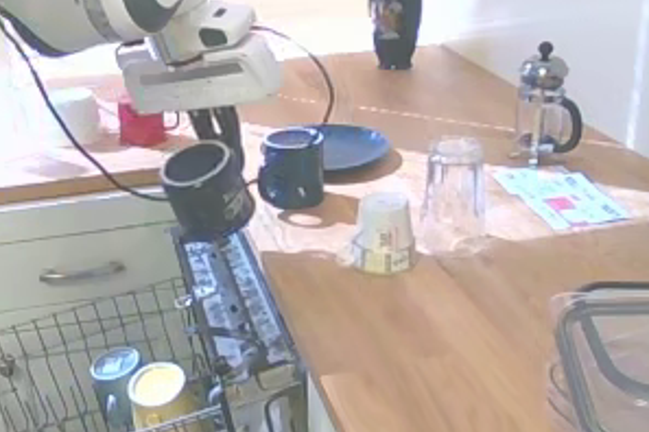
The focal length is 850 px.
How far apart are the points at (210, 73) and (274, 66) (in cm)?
7.5
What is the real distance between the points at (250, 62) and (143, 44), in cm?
15.0
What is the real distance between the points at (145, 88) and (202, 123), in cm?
8.2
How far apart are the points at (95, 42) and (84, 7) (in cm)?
4.6
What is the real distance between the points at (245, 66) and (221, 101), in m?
0.06
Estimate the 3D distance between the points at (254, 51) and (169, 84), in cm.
12.9
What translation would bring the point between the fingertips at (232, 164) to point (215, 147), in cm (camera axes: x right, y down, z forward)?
-2.1, -2.1, -1.9
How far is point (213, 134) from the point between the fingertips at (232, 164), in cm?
5.3
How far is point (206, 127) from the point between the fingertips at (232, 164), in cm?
6.3
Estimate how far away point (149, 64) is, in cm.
102.5
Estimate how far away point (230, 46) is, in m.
0.95
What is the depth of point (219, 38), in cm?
94.5
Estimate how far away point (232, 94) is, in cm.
100.1
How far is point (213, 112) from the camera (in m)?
1.04
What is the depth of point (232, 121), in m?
1.05
